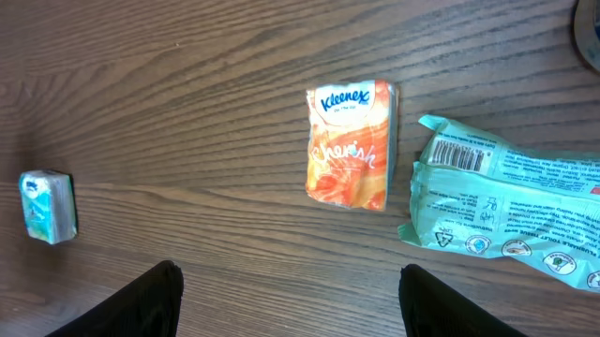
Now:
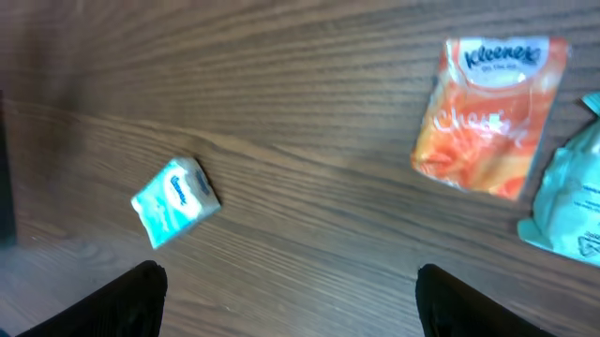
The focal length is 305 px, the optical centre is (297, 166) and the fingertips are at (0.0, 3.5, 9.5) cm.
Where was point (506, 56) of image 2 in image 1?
[348, 100]
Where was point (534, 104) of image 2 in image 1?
[374, 133]
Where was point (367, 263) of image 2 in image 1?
[299, 280]
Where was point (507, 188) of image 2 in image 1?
[375, 202]
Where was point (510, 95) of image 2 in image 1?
[357, 129]
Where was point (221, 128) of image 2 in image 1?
[163, 181]
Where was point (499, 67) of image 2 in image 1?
[345, 109]
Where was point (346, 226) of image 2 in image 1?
[276, 250]
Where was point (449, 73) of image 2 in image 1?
[313, 117]
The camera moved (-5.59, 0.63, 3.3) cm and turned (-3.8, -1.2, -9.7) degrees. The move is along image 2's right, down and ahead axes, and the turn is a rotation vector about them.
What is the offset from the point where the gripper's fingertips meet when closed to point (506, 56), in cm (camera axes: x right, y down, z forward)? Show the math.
Same point in image 1: (348, 100)
Lens distortion: small
With the camera's turn undone = (348, 100) rotated by (3.8, 1.2, 9.7) degrees = (368, 89)
Disparity in x = 368 - 506 = -138 px
Pixels from centre = 368 - 297 = 71 px
Depth = (focal length * move right - pixels from centre * move ahead) / disparity = (305 * (-5.59) - 71 * 3.3) / (-138) = (-1704.95 - 234.3) / (-138) = -1939.25 / (-138) = 14.1 cm
Right of the camera = (x - centre x) * depth / focal length = (506 - 297) * 14.1 / 305 = 9.7 cm
Down from the camera = (y - centre y) * depth / focal length = (56 - 166) * 14.1 / 305 = -5.1 cm
From the fingertips = (right, down, depth) - fingertips = (9.7, -5.1, 14.1) - (0.0, 3.5, 9.5) = (9.7, -8.6, 4.6) cm
Would closing now pinch that exact spot? no
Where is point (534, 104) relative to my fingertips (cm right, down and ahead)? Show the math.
Same point in image 1: (374, 133)
Lens distortion: small
With the camera's turn undone = (374, 133) rotated by (3.8, 1.2, 9.7) degrees = (388, 126)
Disparity in x = 388 - 534 = -146 px
Pixels from centre = 388 - 297 = 91 px
Depth = (focal length * move right - pixels from centre * move ahead) / disparity = (305 * (-5.59) - 91 * 3.3) / (-146) = (-1704.95 - 300.3) / (-146) = -2005.25 / (-146) = 13.7 cm
Right of the camera ≈ 10.8 cm
Down from the camera ≈ -2.9 cm
From the fingertips = (right, down, depth) - fingertips = (10.8, -2.9, 13.7) - (0.0, 3.5, 9.5) = (10.8, -6.4, 4.2) cm
Would closing now pinch that exact spot? no
